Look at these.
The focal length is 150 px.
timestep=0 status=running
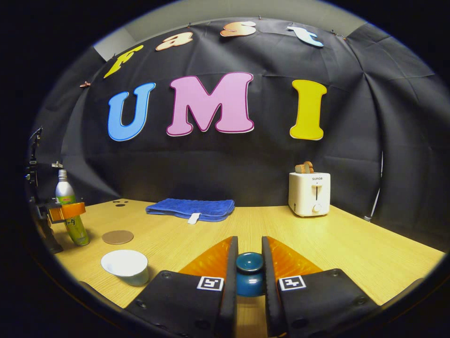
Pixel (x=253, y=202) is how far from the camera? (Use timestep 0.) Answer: 69.2 cm
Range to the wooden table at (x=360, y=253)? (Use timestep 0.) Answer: 16.0 cm
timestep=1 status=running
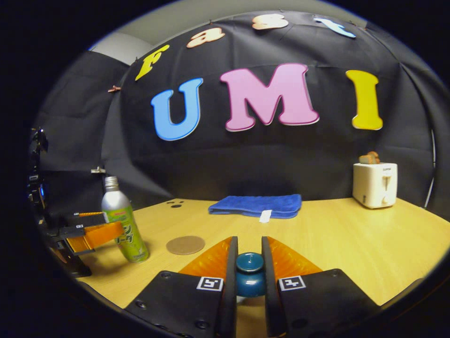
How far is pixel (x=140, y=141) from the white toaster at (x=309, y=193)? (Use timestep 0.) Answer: 78.9 cm
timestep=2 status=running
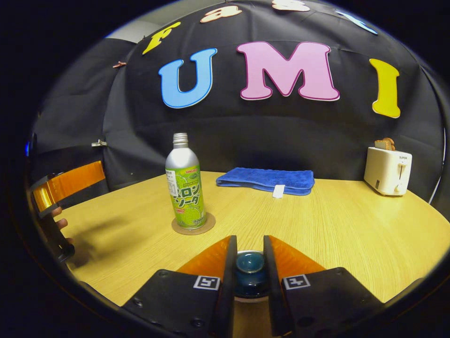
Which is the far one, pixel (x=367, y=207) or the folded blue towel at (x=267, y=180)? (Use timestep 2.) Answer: the folded blue towel at (x=267, y=180)
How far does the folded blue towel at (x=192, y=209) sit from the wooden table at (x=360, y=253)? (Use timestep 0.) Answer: 59.5 cm
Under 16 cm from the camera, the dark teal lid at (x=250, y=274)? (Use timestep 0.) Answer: yes
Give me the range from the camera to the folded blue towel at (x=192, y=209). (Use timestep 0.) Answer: 59.7 cm
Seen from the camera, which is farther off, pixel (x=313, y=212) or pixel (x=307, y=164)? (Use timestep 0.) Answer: pixel (x=307, y=164)
